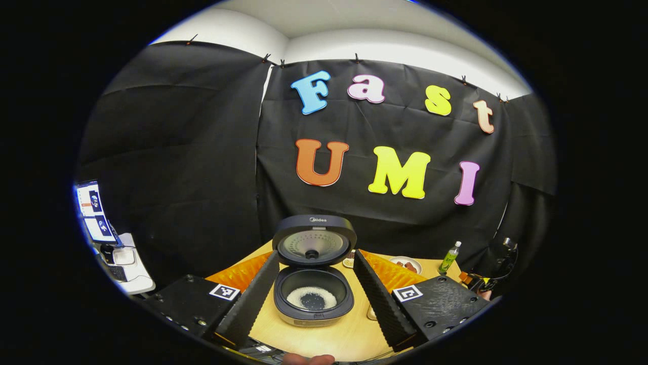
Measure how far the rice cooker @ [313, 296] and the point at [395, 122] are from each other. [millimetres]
960
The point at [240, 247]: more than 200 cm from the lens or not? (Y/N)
N.
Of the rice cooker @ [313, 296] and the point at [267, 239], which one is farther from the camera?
point at [267, 239]
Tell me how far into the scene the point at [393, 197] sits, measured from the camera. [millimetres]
813
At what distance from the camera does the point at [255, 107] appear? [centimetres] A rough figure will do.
86
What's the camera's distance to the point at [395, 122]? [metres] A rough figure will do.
0.75
